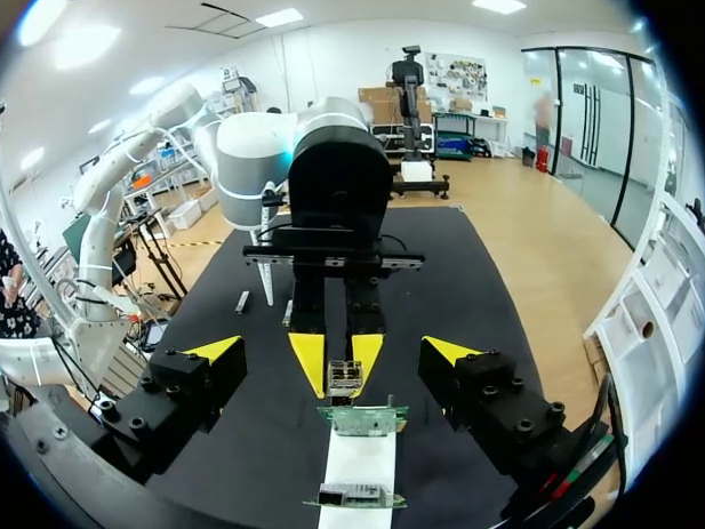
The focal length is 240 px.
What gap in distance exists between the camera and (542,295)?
3.992 feet

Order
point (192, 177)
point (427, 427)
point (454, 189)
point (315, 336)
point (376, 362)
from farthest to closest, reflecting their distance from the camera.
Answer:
point (192, 177) > point (454, 189) > point (376, 362) > point (427, 427) > point (315, 336)

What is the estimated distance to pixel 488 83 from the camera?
285.2 cm

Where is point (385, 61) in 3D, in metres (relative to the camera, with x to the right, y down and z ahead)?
(0.564, -3.130, 2.717)

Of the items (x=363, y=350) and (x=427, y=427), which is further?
(x=427, y=427)

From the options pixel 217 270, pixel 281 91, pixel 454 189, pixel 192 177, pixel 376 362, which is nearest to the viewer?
pixel 376 362

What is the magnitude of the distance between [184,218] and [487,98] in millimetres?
5188

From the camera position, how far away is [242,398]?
0.289 metres

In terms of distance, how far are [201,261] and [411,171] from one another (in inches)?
88.30

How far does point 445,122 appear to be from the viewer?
10.534 feet

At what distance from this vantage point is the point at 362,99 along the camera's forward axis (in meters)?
2.888

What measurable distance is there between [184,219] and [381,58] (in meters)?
3.697

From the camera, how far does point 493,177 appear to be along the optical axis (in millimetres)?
2683

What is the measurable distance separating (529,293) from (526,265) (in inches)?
11.19

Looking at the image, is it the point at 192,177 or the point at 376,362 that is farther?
the point at 192,177

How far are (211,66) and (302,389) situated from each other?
16.636 feet

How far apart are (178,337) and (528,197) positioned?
3220mm

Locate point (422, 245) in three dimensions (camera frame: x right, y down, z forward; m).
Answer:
(0.157, -0.043, 0.526)

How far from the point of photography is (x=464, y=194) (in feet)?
7.722

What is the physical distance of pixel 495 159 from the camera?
330.7 centimetres

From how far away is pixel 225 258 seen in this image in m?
0.558

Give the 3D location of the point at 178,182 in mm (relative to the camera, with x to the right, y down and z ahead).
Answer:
(-2915, -1371, 3118)
